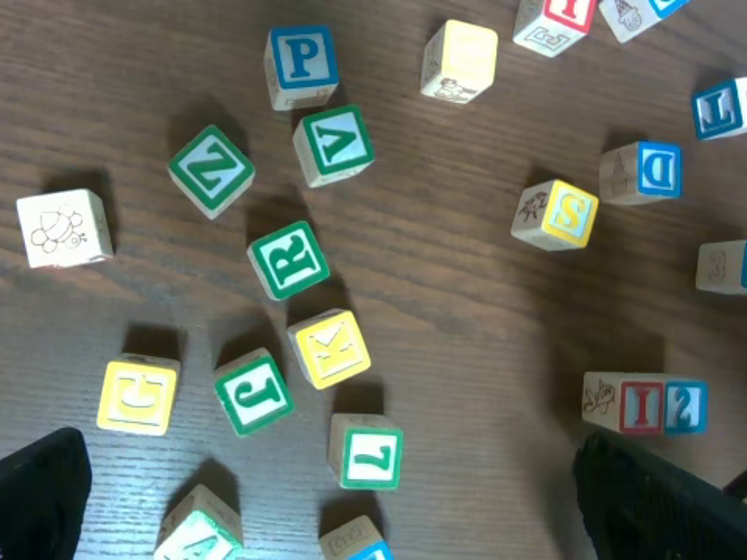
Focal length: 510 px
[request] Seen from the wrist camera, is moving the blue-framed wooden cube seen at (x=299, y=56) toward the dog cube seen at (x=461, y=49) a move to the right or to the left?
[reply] right
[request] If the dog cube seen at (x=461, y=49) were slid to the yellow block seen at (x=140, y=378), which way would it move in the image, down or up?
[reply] down
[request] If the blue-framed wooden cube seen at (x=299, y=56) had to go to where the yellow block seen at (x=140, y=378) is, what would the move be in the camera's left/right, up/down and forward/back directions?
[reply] left 2.7 in / down 6.0 in / back 0.7 in
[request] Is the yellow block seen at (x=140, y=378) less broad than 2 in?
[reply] yes
